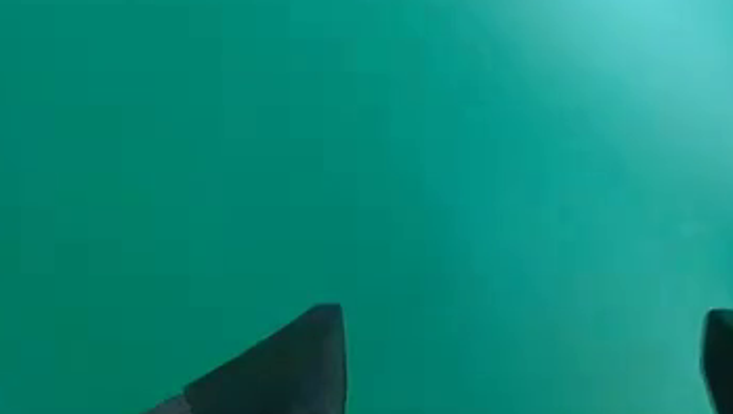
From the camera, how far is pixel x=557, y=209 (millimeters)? 243 millimeters
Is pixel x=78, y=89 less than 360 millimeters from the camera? yes
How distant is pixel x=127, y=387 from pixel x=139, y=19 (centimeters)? 14.5 centimeters
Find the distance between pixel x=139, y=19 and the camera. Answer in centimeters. 25.4 centimeters
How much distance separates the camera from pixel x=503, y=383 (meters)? 0.263 meters
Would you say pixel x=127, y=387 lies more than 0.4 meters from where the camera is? no
